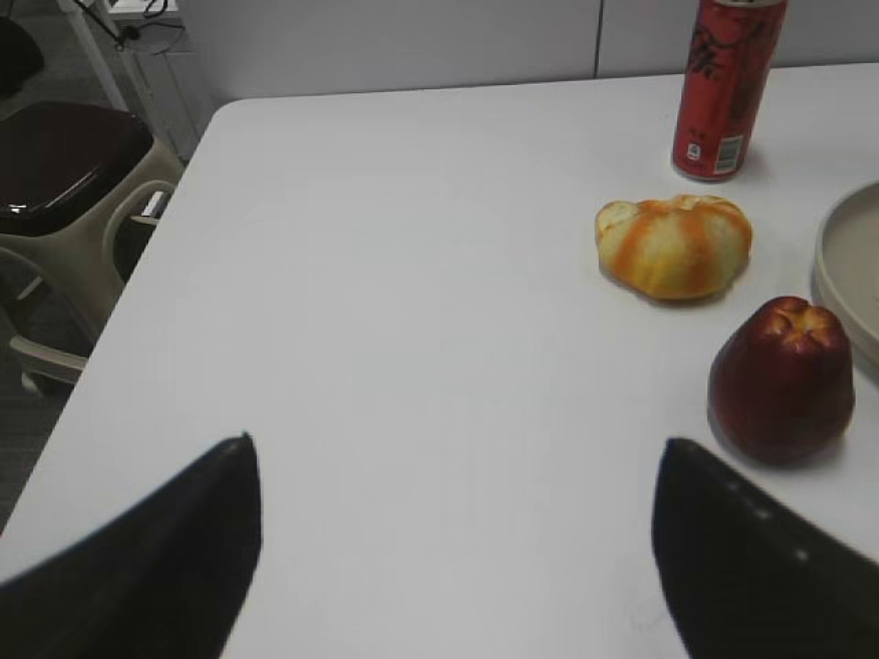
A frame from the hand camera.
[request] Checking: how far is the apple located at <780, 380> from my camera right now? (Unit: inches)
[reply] 12.9 inches
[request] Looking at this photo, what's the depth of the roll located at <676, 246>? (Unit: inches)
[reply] 16.7 inches
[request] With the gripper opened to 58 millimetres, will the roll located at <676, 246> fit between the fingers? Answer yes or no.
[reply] No
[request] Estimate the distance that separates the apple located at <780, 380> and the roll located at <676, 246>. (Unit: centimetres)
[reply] 12.1 centimetres
